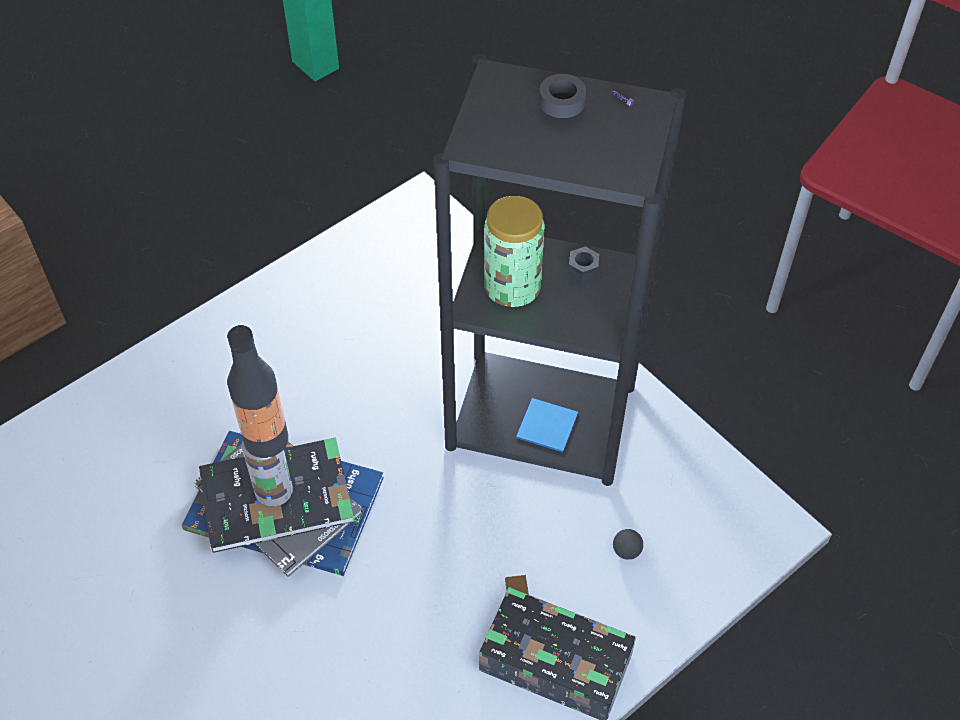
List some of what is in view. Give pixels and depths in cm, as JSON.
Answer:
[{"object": "tile", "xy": [547, 425], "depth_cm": 189.6}]

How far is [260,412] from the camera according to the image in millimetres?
1599

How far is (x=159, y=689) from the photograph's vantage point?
1681 mm

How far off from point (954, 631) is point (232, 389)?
173.3cm

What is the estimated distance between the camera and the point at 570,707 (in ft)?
5.459

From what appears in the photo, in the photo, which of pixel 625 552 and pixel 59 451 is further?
pixel 59 451

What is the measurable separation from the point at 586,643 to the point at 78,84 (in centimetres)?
256.6

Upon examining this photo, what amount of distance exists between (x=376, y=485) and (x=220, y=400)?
0.293 meters

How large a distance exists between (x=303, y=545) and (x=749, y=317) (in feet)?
5.372

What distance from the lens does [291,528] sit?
177.5 cm

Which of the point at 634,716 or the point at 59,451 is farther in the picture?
the point at 634,716

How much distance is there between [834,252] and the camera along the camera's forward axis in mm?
3216

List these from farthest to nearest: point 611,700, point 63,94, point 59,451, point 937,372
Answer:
1. point 63,94
2. point 937,372
3. point 59,451
4. point 611,700

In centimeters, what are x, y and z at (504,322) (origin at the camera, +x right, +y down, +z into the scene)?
(3.2, -4.8, 164.7)

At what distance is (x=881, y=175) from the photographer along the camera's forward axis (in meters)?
2.739

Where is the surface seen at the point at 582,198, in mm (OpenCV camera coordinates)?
(267, -420, 3323)

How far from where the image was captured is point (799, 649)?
2.597 m

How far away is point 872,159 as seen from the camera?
9.077 feet
